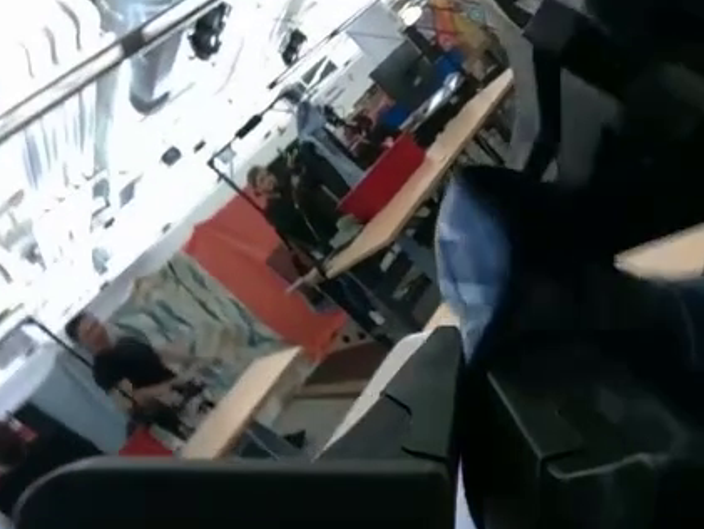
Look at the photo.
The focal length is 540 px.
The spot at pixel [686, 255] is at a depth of 719 mm.
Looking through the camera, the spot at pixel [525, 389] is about 74 mm away.
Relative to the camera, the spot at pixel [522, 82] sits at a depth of 151 mm.
